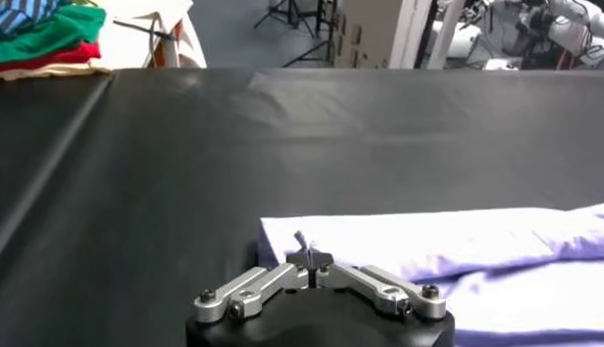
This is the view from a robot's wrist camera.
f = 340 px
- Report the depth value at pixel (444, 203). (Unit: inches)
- 13.7 in.
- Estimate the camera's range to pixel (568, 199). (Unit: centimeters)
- 36.9 cm.
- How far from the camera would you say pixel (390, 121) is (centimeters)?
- 46.2 cm.
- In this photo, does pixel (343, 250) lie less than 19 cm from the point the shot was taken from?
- No.
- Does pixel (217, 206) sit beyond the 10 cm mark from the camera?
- Yes.
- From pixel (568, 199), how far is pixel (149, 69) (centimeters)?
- 59.0 cm.
